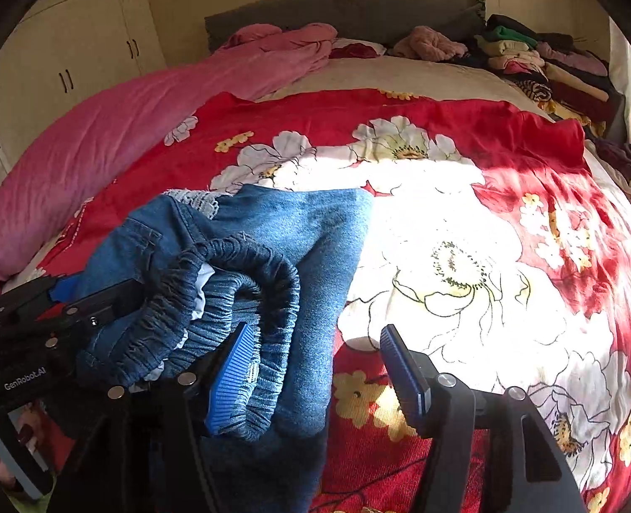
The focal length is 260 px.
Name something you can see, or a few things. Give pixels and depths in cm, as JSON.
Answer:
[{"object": "elastic waistband", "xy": [235, 291], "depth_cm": 10.9}]

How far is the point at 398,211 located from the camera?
0.621 ft

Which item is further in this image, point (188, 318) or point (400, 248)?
point (400, 248)

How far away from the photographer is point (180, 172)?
0.902ft

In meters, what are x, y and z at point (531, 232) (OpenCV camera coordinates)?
(0.185, -0.023, 0.163)

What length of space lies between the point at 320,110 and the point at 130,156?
0.388m

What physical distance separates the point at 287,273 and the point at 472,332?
106mm

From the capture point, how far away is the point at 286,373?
0.332 feet

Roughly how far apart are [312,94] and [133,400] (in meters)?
0.471

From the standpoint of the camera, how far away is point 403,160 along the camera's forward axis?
23.9cm

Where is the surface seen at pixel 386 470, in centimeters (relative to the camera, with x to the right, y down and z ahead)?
(3.1, 9.3, 8.1)

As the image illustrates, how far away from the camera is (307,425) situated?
8.9cm

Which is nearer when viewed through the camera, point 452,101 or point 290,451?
point 290,451

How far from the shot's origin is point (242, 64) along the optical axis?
1.896 feet

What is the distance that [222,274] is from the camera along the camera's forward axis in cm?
10.7

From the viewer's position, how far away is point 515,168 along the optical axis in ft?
0.738

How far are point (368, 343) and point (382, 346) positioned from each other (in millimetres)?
16

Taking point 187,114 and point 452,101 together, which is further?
point 187,114
